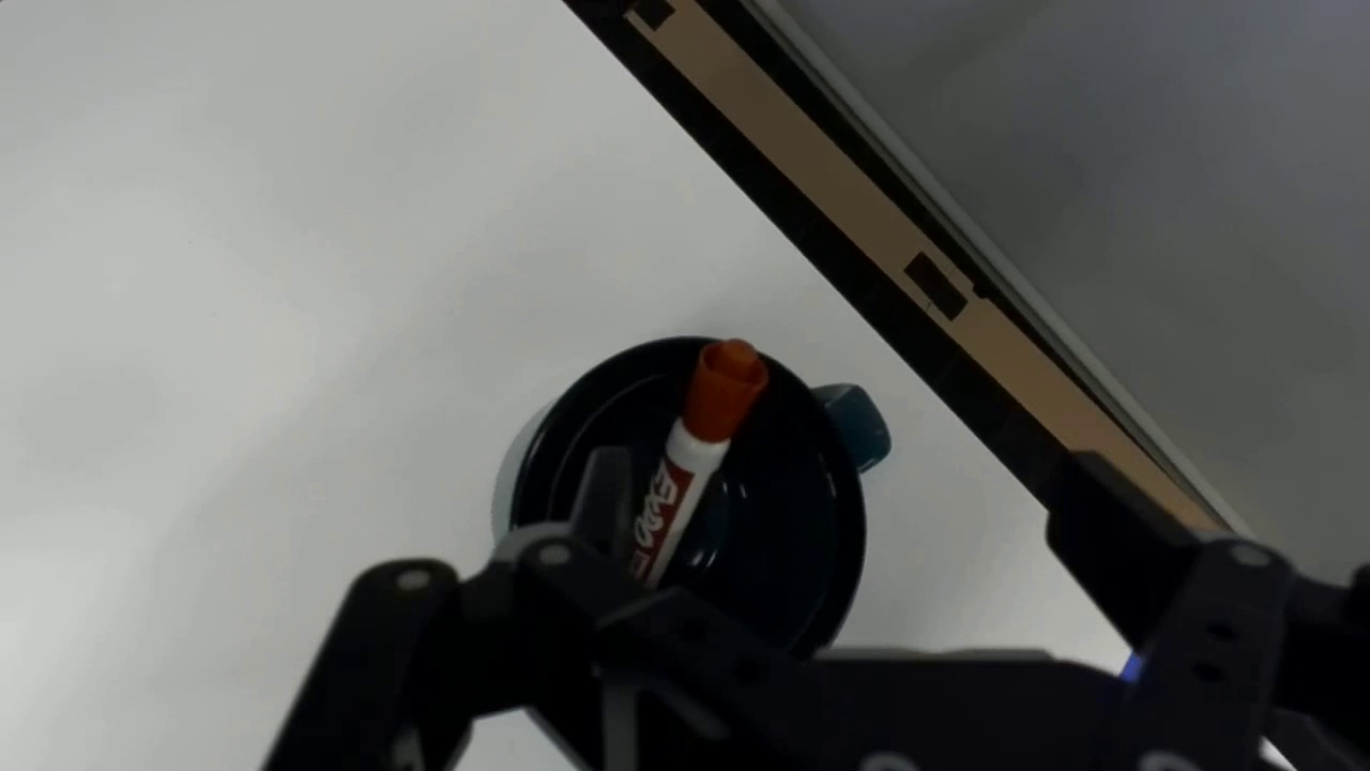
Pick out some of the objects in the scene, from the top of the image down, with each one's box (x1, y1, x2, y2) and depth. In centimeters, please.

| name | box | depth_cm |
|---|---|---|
| dark blue mug | [496, 337, 890, 656] | 25.2 |
| orange dry-erase marker | [629, 339, 768, 588] | 20.4 |

